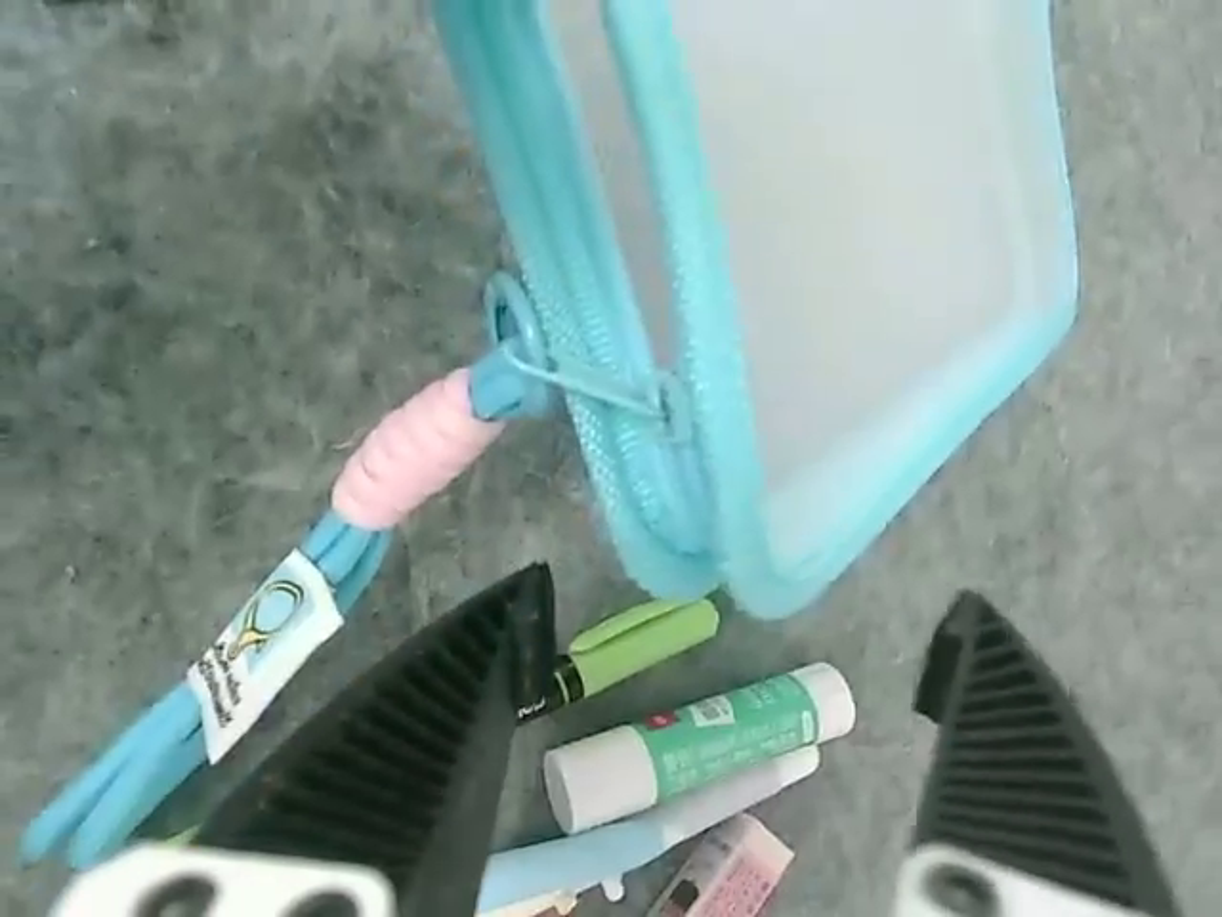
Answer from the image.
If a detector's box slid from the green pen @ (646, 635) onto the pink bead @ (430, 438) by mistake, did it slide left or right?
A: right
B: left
B: left
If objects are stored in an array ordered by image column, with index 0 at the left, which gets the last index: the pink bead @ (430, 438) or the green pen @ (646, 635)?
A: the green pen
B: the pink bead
A: the green pen
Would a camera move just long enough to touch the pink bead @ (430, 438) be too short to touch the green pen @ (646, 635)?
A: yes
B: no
A: yes
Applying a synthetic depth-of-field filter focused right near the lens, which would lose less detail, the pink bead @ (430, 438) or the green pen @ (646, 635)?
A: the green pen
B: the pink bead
B: the pink bead
